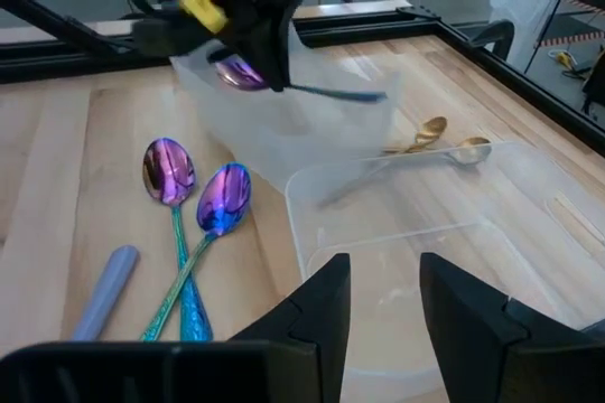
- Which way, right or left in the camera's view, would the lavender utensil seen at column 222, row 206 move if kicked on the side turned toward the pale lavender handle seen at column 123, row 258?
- right
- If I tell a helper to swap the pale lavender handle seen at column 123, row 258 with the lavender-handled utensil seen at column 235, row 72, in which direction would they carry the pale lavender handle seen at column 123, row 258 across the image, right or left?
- right
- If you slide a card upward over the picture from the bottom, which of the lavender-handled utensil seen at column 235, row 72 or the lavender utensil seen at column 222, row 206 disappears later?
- the lavender-handled utensil
